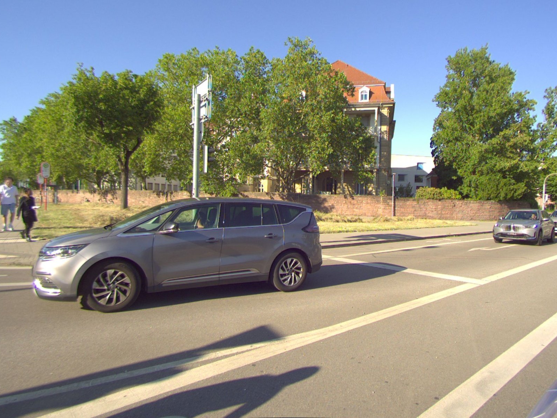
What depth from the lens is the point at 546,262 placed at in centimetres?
962

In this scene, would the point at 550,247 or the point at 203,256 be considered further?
the point at 550,247

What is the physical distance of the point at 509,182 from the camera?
37.5m

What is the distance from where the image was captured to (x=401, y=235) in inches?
668

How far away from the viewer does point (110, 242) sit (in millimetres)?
5038

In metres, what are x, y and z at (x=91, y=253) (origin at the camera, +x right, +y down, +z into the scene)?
(-2.58, 0.59, 4.88)

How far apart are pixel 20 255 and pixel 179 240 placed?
21.3 feet

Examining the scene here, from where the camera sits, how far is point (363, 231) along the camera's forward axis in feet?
59.7

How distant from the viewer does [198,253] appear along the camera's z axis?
5.54m

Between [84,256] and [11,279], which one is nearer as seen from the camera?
[84,256]

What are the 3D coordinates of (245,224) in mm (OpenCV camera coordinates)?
(-552, 249, 5907)

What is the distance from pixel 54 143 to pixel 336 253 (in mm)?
51896

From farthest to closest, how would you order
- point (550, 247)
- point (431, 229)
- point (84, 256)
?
1. point (431, 229)
2. point (550, 247)
3. point (84, 256)

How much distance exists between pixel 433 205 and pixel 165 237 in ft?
120

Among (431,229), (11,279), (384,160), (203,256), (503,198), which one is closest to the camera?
(203,256)

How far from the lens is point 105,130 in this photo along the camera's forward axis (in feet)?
77.8

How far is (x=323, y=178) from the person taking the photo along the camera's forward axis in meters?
51.6

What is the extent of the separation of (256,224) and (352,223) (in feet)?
55.1

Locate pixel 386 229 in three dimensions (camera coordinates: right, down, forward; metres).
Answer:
(6.29, 1.12, 19.95)

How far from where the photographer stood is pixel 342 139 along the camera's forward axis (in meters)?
36.7

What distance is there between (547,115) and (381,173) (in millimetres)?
20401

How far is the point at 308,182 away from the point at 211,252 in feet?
147

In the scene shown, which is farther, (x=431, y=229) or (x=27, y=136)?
(x=27, y=136)
